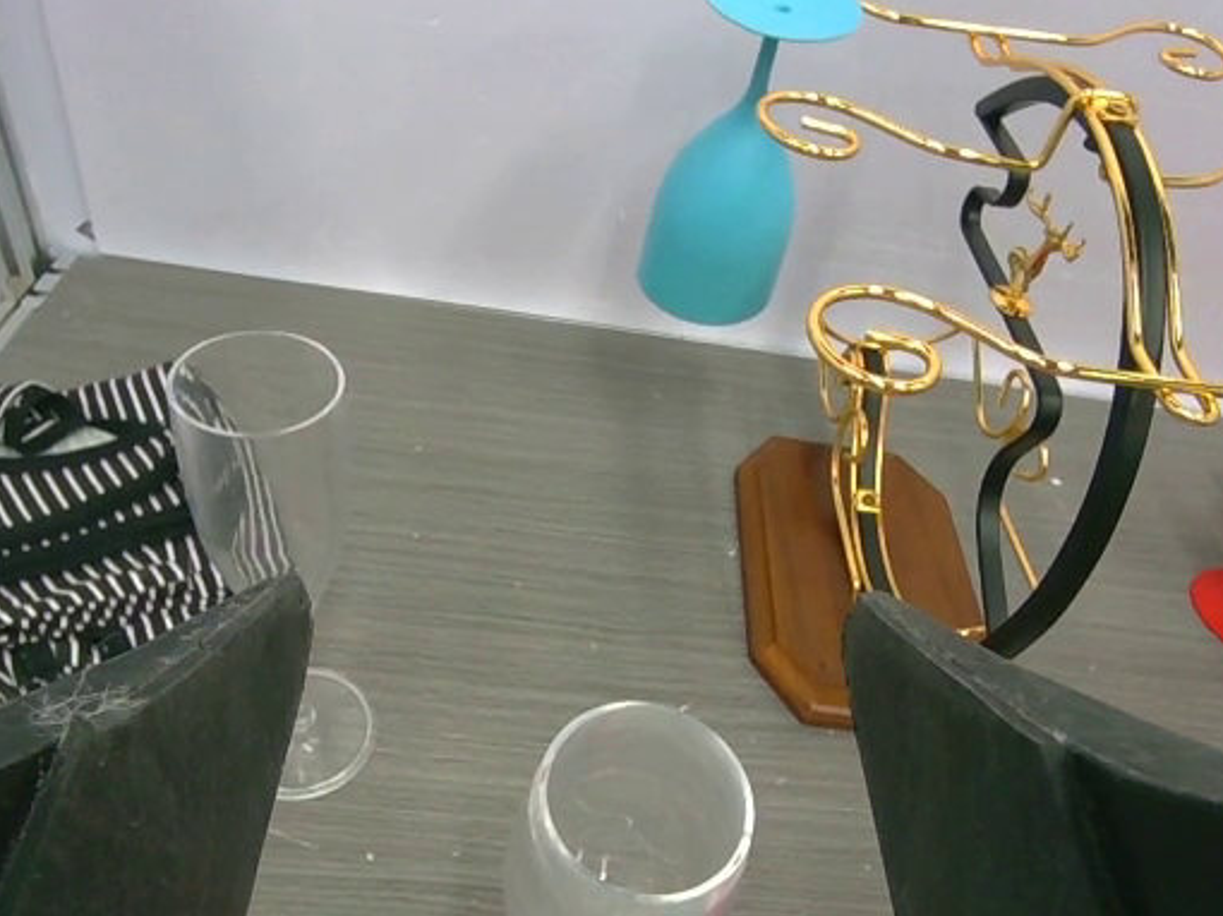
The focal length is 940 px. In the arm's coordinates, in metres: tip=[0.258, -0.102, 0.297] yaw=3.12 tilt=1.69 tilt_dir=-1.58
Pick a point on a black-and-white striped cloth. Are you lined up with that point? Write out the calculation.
Black-and-white striped cloth: at (29, 547)
Spot straight below the gripper: below the image
Gap right in the image ≈ -0.239 m
Gap up in the image ≈ 0.228 m
Image right, in the arm's axes = (cos(yaw), sin(yaw)) = (cos(3.12), sin(3.12)) = (-1.000, 0.022)
Image up, in the arm's axes = (-sin(yaw), cos(yaw)) = (-0.022, -1.000)
Move = gap right × image right + gap up × image up = -0.239 × (-1.000, 0.022) + 0.228 × (-0.022, -1.000) = (0.234, -0.233) m
Target = tip + move = (0.258, -0.102) + (0.234, -0.233) = (0.492, -0.335) m
Length of the move = √(0.234² + (-0.233)²) = 0.330 m
Lined up (within 0.02 m)? 0.330 ≥ 0.02, so no
